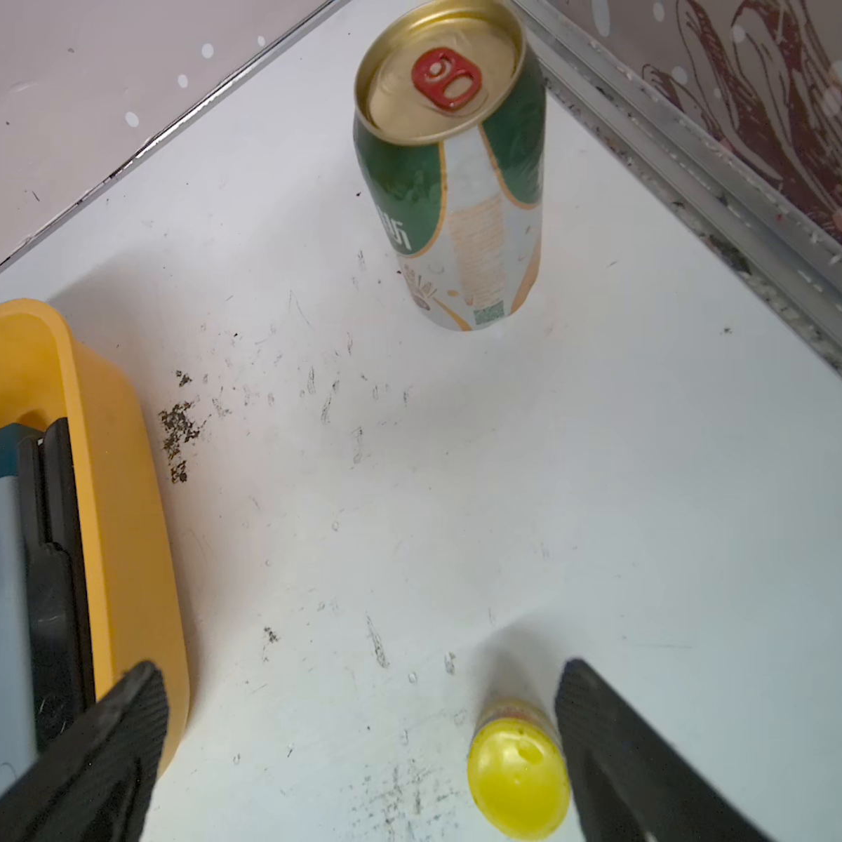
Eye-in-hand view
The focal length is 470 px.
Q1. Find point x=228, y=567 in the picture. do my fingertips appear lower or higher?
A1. Lower.

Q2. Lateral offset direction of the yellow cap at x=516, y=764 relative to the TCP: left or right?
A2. Right.

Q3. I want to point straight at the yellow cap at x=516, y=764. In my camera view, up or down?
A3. Down.

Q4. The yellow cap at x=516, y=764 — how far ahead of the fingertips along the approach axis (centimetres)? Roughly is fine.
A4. 3 centimetres.

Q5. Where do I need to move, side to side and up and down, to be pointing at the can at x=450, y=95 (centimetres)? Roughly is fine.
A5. 3 centimetres to the right, 10 centimetres up.

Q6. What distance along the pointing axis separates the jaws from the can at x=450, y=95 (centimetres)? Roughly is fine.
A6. 11 centimetres.

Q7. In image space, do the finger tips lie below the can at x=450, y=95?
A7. Yes.

